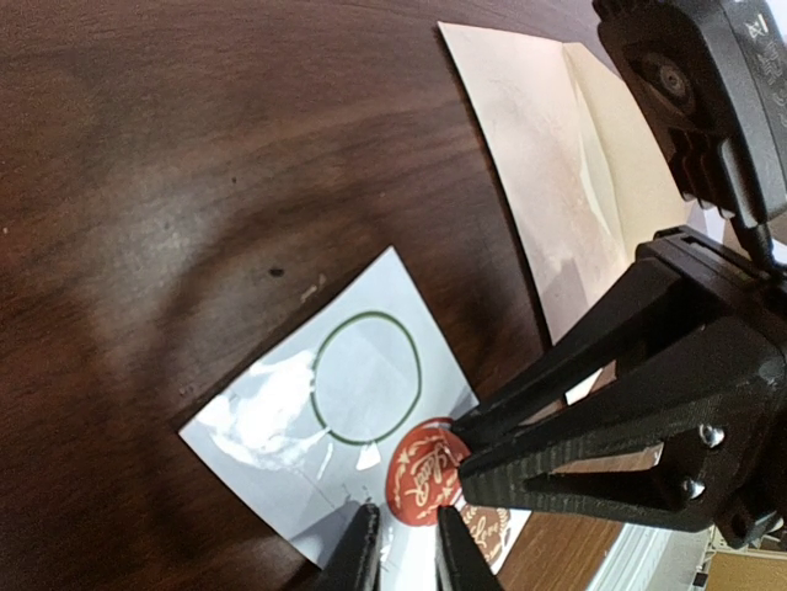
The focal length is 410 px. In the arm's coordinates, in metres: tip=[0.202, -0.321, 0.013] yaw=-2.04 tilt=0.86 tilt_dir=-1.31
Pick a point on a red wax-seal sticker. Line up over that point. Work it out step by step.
Red wax-seal sticker: pixel (422, 483)
Spot straight below the gripper: (389, 514)
Error right in the picture ≈ 0.011 m
Error up in the picture ≈ 0.008 m
Picture right, in the arm's axes = (cos(yaw), sin(yaw)) = (cos(-2.04), sin(-2.04)) = (-0.452, -0.892)
Picture up, in the arm's axes = (-sin(yaw), cos(yaw)) = (0.892, -0.452)
Move = error right · picture right + error up · picture up = 0.011 · (-0.452, -0.892) + 0.008 · (0.892, -0.452) = (0.002, -0.013) m
Goal = tip + move = (0.202, -0.321) + (0.002, -0.013) = (0.204, -0.334) m
Distance to move = √(0.002² + (-0.013)²) = 0.013 m
Lined up before moving (within 0.02 m)? 0.013 < 0.02, so yes
